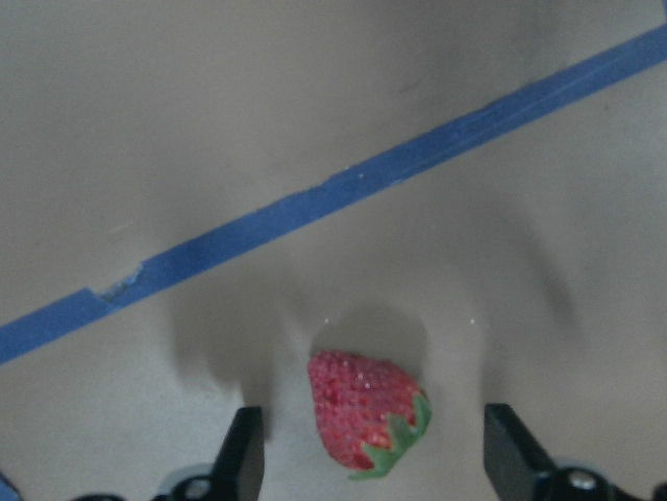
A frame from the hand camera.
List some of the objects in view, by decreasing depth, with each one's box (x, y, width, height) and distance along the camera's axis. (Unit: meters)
1. blue tape strip: [0, 25, 667, 338], 0.143 m
2. red strawberry: [307, 351, 123, 128], 0.132 m

